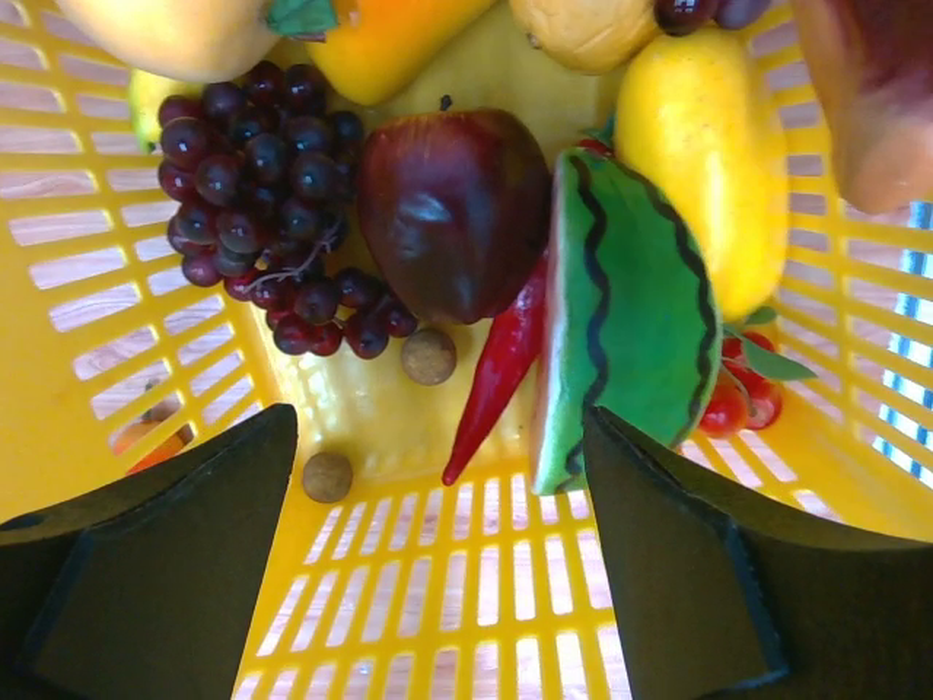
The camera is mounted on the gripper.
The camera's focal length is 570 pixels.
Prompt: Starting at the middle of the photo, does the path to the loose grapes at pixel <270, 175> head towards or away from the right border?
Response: away from

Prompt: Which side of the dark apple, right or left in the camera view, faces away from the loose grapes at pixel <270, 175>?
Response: right

